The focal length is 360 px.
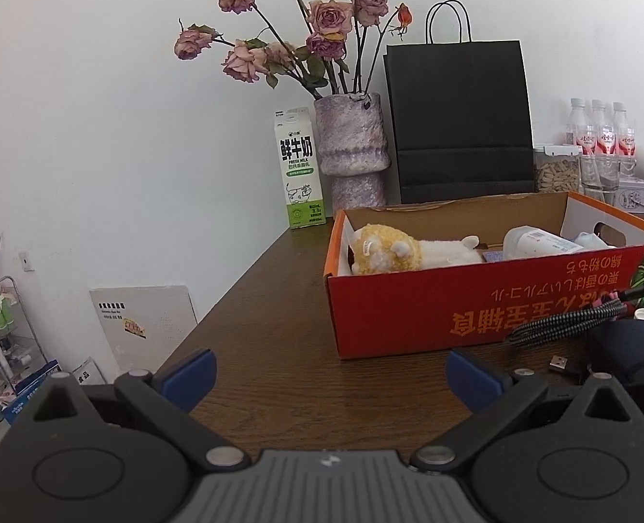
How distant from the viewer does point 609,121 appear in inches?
22.14

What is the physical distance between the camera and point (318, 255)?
0.541 m

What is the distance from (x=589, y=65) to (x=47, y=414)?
0.955 metres

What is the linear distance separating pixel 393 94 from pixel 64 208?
104.5 centimetres

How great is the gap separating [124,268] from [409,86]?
91.7 centimetres

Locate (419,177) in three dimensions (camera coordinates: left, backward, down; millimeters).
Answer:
(-176, -624, -151)

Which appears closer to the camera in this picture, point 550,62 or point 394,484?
point 394,484

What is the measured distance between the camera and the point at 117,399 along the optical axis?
8.2cm

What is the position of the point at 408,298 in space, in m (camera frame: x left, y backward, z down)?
(-0.061, -0.248, 0.026)

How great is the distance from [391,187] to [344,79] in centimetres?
23.7

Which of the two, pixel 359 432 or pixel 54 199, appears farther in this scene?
pixel 54 199

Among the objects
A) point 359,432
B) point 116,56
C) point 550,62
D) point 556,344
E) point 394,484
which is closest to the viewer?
point 394,484

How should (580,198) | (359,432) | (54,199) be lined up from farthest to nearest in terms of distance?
1. (54,199)
2. (580,198)
3. (359,432)

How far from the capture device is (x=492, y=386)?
9.6cm

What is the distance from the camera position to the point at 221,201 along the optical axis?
33.23 inches

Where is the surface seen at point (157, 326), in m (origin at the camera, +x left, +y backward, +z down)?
(0.506, -1.019, 0.199)

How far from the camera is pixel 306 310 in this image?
0.375 m

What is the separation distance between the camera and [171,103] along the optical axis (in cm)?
77.8

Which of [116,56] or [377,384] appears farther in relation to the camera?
[116,56]

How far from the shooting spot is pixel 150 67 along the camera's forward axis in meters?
0.753

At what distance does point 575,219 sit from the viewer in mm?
401

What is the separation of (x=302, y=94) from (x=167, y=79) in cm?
35.8

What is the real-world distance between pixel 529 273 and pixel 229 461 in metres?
0.243
